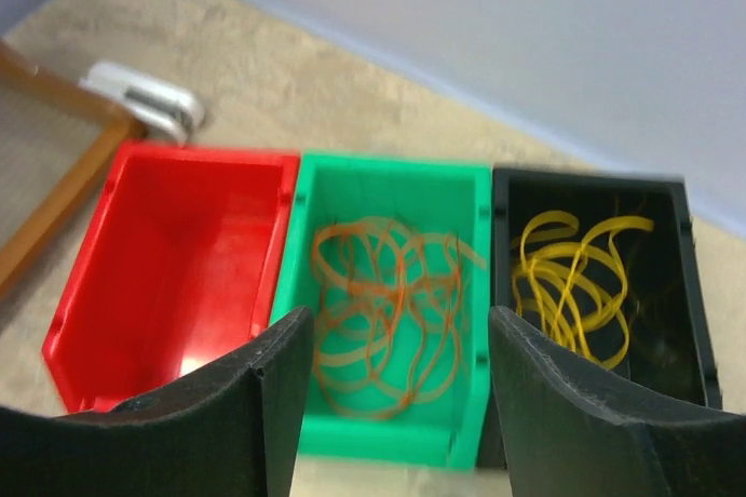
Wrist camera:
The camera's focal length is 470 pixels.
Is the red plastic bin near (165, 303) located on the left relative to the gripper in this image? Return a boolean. true
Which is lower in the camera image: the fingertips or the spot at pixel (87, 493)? the spot at pixel (87, 493)
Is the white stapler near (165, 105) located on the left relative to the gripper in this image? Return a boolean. true
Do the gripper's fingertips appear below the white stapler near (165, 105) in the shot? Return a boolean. true
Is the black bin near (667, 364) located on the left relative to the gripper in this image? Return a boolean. false
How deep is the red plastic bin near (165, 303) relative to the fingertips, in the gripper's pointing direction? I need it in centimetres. 11.1 centimetres
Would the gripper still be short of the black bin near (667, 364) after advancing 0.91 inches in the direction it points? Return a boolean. true
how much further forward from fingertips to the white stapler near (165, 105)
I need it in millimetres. 260 millimetres
